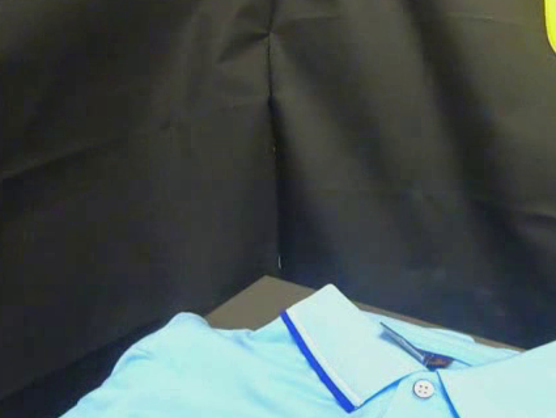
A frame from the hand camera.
viewer distance to the collar at (457, 374): 16.6 centimeters.
the booth at (71, 112) compared to the spot at (417, 224), nearer: The booth at (71, 112).
proximity winner the spot at (322, 249) vs the spot at (539, 87): The spot at (539, 87).
